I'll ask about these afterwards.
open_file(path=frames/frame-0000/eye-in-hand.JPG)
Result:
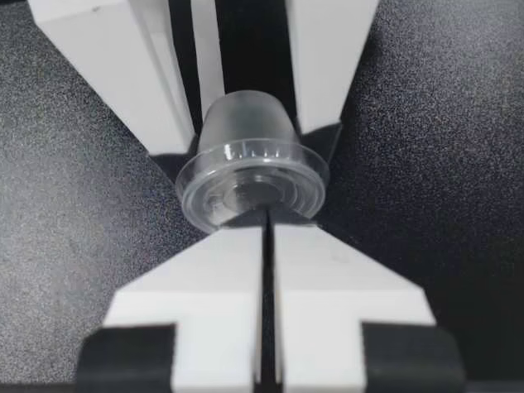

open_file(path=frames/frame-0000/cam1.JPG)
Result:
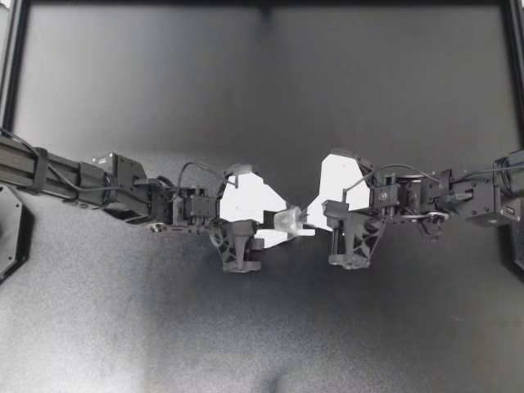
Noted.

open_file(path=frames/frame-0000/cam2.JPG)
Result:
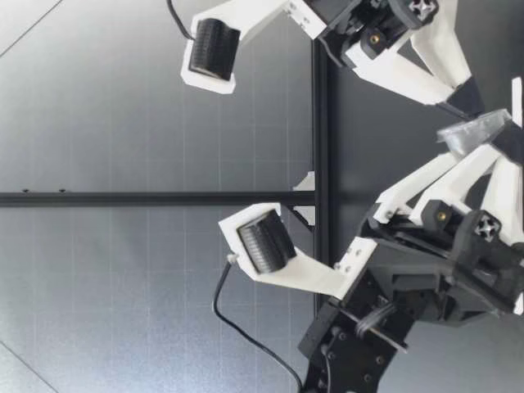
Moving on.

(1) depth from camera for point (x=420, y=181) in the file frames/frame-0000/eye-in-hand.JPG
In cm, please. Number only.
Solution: 18.0
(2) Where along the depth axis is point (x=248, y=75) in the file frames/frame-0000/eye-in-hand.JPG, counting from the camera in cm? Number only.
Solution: 19.3
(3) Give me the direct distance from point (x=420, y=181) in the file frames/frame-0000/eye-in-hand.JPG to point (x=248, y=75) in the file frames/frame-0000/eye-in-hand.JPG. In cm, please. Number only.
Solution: 7.2
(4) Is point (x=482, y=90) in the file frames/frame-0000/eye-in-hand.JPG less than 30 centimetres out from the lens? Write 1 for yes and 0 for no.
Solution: 1
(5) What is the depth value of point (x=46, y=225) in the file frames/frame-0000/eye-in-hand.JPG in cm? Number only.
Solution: 18.6
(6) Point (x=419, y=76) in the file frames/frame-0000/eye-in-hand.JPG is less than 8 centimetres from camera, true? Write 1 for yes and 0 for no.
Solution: 0
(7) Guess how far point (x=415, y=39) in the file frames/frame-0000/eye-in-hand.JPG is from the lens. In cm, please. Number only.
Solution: 19.1
